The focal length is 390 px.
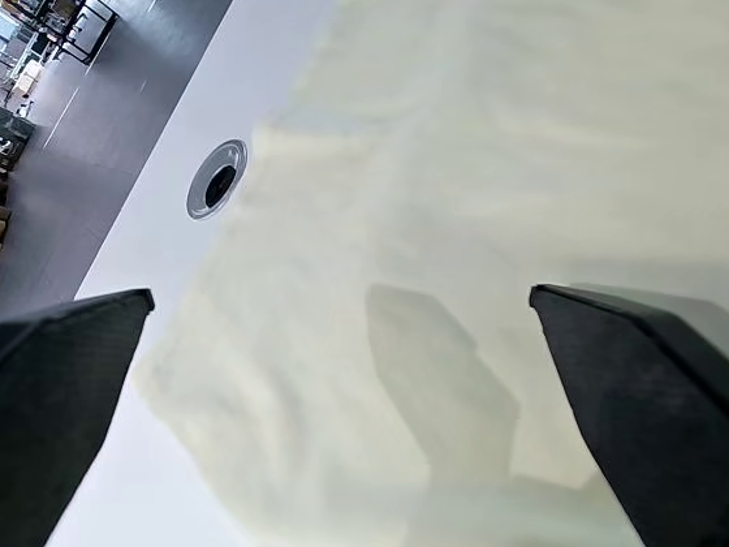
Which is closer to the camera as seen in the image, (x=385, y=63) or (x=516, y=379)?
(x=516, y=379)

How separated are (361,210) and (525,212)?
0.07 metres

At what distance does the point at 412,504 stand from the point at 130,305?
0.09m

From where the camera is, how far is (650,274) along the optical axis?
0.311 feet

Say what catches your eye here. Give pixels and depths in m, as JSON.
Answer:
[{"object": "cloth", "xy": [477, 222], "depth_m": 0.134}]

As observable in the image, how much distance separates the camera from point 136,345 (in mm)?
93

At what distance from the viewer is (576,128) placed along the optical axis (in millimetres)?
125

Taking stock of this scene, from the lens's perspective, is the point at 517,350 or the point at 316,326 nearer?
the point at 517,350

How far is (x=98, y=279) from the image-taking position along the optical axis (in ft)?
1.24

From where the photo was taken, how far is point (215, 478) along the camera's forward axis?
166 millimetres

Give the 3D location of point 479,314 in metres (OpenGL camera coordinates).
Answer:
(0.035, -0.013, -0.120)

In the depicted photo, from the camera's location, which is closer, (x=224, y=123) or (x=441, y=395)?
(x=441, y=395)

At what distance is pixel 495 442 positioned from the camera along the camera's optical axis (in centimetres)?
10.0

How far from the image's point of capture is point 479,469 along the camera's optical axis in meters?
0.10

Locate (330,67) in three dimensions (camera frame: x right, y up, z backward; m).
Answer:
(-0.022, 0.130, -0.256)

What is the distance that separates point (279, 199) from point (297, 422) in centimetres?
13.0

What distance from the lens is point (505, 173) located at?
0.443ft

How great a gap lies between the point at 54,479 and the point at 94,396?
17 mm
